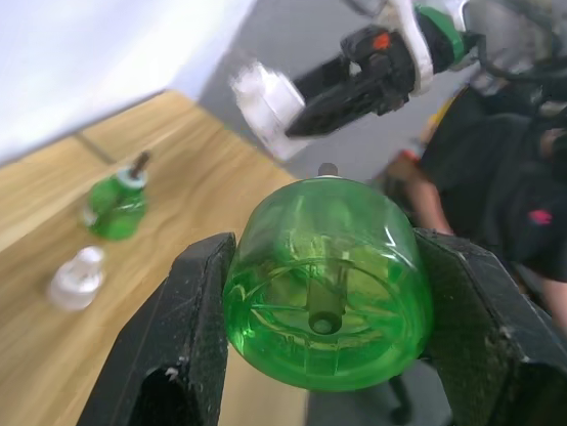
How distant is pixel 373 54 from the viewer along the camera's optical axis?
0.261 meters

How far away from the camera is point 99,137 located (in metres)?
0.395

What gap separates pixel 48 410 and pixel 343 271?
205 millimetres

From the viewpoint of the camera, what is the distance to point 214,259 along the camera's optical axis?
0.085m

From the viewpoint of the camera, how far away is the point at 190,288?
0.241 ft

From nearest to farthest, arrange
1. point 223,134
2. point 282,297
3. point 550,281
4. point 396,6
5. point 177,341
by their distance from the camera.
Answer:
1. point 177,341
2. point 282,297
3. point 396,6
4. point 223,134
5. point 550,281

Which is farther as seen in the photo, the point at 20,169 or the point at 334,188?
the point at 20,169

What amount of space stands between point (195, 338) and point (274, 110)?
0.216 m

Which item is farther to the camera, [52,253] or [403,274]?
[52,253]

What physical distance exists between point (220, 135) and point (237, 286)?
0.476 metres

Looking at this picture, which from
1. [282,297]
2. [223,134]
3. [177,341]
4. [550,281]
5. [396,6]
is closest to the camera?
[177,341]

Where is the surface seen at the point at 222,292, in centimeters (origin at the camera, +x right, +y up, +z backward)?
(-1.3, -1.7, -8.5)

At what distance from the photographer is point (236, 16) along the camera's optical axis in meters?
0.673

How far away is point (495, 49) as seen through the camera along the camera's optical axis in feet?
0.912

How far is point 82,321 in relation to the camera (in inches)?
9.75

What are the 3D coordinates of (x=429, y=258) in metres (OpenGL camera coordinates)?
(0.031, -0.010, -0.084)

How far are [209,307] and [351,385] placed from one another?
40mm

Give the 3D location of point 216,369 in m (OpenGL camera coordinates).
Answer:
(-0.013, -0.029, -0.076)

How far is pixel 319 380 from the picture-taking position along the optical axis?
90 mm

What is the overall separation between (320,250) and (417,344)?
0.094 feet

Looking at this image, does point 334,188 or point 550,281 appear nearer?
point 334,188

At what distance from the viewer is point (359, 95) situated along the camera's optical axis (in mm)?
260

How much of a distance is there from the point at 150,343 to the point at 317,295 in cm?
3.2
